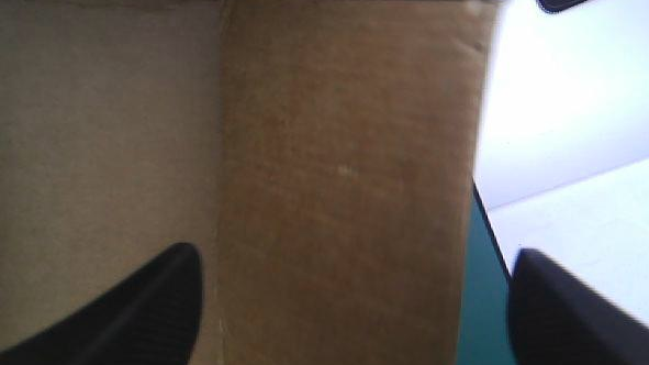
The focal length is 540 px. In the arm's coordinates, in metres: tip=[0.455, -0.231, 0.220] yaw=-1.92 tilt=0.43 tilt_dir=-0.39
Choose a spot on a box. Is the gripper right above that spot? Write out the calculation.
Box: at (157, 12)
Spot straight below the gripper: (345, 227)
Gap right in the image ≈ -0.092 m
Gap up in the image ≈ 0.102 m
Image right, in the arm's axes = (cos(yaw), sin(yaw)) = (cos(-1.92), sin(-1.92)) = (-0.342, -0.940)
Image up, in the arm's axes = (-sin(yaw), cos(yaw)) = (0.940, -0.342)
Move = gap right × image right + gap up × image up = -0.092 × (-0.342, -0.940) + 0.102 × (0.940, -0.342) = (0.127, 0.052) m
Target = tip + move = (0.455, -0.231) + (0.127, 0.052) = (0.582, -0.179) m
Length of the move = √(0.127² + 0.052²) = 0.137 m
Lined up (within 0.02 m)? 0.137 ≥ 0.02, so no
